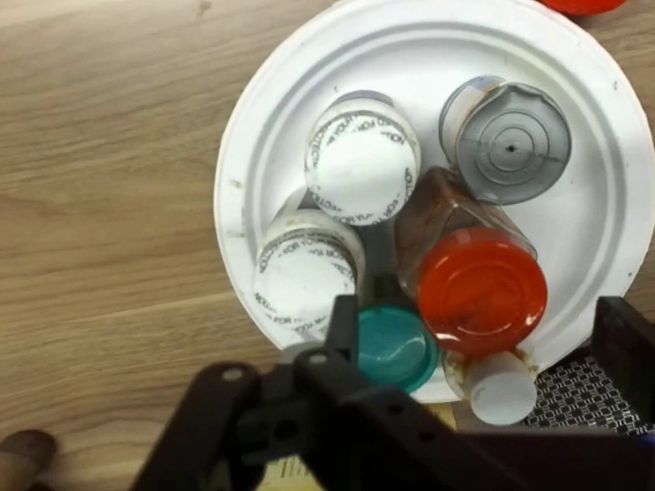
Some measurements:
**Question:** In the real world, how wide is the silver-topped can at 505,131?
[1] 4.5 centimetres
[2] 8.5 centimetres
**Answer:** 1

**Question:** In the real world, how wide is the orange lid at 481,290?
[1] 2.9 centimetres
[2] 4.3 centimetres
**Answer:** 2

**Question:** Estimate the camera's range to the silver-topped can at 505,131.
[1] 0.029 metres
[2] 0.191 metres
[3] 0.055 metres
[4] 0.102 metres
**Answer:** 2

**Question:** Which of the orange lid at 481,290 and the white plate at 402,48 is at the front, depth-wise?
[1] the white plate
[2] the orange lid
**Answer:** 2

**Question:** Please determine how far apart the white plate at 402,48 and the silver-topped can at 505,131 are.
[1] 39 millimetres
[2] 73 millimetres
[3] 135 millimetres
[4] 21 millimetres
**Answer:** 2

